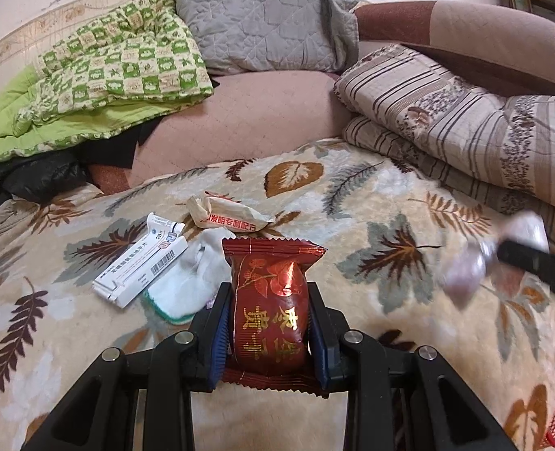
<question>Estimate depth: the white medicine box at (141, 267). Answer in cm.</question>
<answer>about 21.7 cm</answer>
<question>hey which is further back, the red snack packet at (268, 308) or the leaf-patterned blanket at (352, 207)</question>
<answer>the leaf-patterned blanket</answer>
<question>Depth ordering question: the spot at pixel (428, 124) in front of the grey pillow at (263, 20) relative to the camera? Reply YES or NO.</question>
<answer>YES</answer>
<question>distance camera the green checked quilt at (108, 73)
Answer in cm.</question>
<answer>about 34.9 cm</answer>
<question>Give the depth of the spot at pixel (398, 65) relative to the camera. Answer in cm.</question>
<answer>about 49.6 cm</answer>
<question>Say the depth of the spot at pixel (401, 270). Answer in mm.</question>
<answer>about 251 mm</answer>
